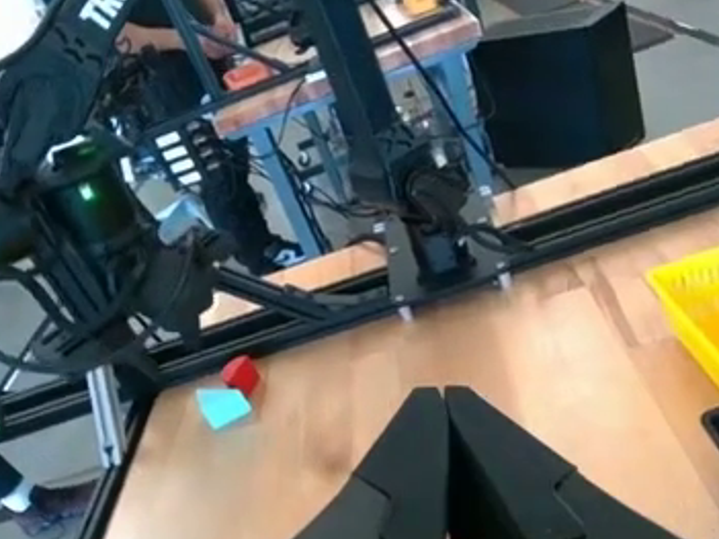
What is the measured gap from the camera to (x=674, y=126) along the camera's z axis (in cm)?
264.2

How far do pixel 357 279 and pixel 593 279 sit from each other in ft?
0.845

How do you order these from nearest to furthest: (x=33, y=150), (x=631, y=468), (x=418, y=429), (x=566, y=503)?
(x=566, y=503) → (x=418, y=429) → (x=631, y=468) → (x=33, y=150)

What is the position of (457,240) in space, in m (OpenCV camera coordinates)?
(0.101, -0.029, 0.672)

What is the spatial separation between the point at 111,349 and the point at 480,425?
19.33 inches

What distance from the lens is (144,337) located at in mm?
539

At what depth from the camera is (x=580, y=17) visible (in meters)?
2.403

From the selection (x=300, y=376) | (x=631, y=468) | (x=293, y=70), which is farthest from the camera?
(x=293, y=70)

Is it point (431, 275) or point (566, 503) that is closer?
point (566, 503)

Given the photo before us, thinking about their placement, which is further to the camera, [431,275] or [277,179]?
[277,179]

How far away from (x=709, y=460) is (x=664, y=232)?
0.939ft

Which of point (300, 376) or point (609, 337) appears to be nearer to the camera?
point (609, 337)

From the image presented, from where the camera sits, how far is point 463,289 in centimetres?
66.8

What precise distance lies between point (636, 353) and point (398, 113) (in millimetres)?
295

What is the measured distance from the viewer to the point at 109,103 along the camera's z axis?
1.893 m

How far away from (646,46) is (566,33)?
5.028ft

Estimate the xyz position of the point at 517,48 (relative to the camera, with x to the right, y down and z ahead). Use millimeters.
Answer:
(590, -821, 2470)

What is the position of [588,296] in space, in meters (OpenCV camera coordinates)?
(0.211, 0.025, 0.598)

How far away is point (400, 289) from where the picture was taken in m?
0.680

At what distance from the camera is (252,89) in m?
1.935

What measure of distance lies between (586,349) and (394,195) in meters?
0.224

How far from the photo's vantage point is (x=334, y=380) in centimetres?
63.4

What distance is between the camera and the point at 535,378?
53.2cm
